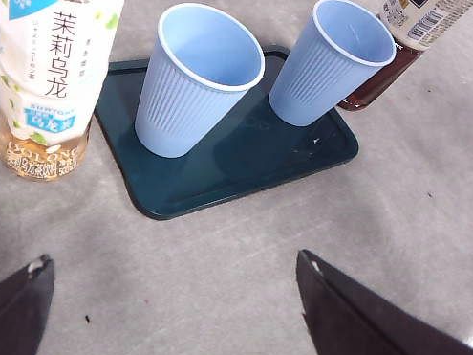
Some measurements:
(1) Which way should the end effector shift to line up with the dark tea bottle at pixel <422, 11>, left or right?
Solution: right
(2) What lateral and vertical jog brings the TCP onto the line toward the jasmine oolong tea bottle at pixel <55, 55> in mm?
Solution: left 63 millimeters; up 44 millimeters
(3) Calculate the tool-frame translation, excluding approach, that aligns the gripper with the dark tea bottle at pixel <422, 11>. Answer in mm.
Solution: right 216 millimeters; up 60 millimeters
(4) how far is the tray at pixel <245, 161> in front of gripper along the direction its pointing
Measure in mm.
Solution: 272 millimeters
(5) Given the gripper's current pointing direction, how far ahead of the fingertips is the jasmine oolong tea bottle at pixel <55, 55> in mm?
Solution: 123 millimeters
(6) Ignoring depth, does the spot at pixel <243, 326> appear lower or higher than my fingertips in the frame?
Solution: lower
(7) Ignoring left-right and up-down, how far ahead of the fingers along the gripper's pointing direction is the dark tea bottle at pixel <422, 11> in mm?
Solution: 301 millimeters
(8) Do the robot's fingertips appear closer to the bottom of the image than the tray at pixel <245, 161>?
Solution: yes
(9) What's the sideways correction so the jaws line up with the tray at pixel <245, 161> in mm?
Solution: right 63 millimeters
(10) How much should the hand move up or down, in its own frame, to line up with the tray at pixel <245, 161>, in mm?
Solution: down 70 millimeters
